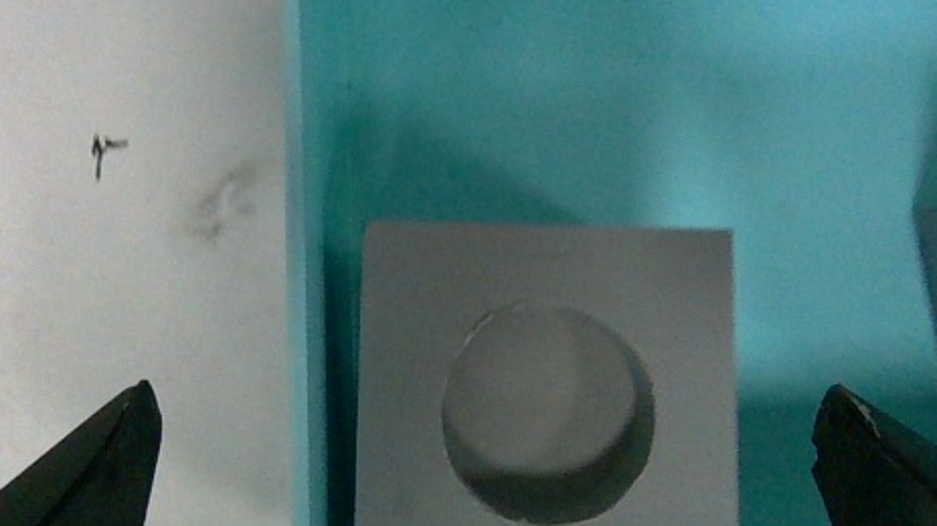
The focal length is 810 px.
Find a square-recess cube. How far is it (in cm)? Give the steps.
Pixel: (547, 435)
Edges: (359, 416), (735, 416)
Apparent size = 735 − 359 = 376 px
Actual size ≈ 8.8 cm
Depth = focal length × actual size ÷ apparent size = 810 × 8.8 ÷ 376 = 19.0 cm
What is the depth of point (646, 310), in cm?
18.9
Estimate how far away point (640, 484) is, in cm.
18.4
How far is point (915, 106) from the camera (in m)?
0.281
